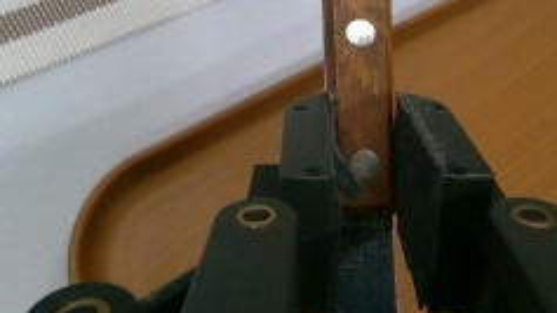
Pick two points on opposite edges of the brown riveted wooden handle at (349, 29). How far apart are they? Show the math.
Actual size ≈ 1.3 cm
Endpoints: (325, 30), (391, 28)
Size in the image = √((391 - 325)² + (30 - 28)²) = 66 px
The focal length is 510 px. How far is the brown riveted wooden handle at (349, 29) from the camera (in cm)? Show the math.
Depth = focal length · actual size / size in the image = 510 · 1.3 / 66 = 10.0 cm
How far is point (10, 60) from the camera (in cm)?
17.3
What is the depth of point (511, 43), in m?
0.225
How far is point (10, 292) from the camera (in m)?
0.148
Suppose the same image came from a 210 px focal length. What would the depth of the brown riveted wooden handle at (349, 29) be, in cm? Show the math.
Depth = focal length · actual size / size in the image = 210 · 1.3 / 66 = 4.1 cm
